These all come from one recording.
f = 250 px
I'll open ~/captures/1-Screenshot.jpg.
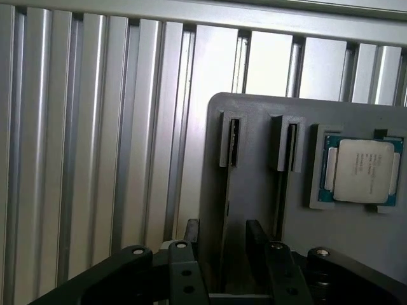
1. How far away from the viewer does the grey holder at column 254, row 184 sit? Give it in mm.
180mm
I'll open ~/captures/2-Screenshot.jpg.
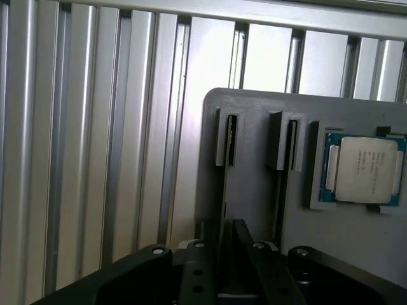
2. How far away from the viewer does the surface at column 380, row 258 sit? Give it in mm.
177mm
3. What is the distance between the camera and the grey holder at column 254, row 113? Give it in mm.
169mm
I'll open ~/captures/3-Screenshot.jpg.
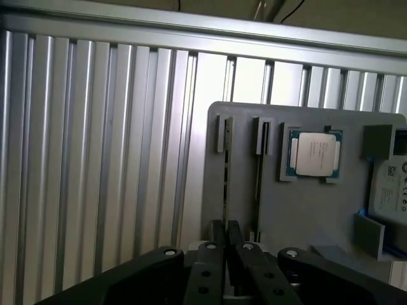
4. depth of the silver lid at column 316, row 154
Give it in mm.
242mm
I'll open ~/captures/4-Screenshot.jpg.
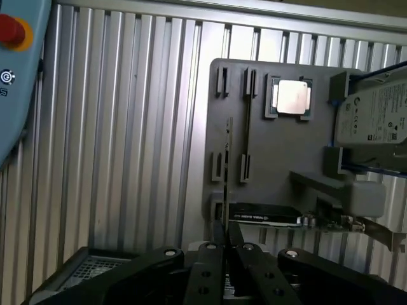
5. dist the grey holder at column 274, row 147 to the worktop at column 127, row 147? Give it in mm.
197mm
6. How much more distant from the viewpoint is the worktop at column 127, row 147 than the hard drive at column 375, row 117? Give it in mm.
76mm
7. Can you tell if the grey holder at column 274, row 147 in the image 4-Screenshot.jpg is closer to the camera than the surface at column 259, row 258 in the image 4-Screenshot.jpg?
no
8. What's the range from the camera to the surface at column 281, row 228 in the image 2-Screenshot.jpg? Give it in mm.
162mm
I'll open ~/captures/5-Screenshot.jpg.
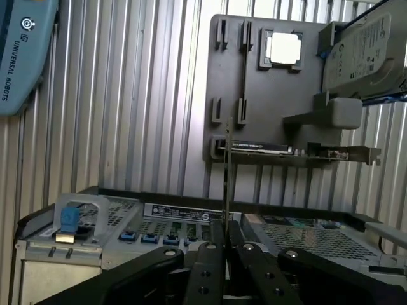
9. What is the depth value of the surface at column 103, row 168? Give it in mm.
371mm
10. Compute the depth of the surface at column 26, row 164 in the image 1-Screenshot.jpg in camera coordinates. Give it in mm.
185mm
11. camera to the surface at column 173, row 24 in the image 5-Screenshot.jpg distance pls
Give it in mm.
367mm
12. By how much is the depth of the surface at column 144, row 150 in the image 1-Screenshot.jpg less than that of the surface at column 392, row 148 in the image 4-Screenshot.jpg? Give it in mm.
51mm
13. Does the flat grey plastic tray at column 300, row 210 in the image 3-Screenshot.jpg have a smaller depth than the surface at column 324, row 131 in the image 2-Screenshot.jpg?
no
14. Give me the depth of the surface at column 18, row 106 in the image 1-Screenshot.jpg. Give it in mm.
183mm
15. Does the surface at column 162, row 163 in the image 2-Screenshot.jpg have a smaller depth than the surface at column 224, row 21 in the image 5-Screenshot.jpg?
yes
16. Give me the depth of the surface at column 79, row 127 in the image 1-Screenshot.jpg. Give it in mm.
184mm
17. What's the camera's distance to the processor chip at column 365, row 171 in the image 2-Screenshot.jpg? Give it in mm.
159mm
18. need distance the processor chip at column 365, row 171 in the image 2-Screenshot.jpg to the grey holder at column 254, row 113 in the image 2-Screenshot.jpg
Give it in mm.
80mm
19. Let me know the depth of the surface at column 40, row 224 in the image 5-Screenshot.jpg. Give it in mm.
230mm
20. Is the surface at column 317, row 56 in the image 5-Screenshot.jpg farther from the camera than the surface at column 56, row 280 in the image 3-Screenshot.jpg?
yes
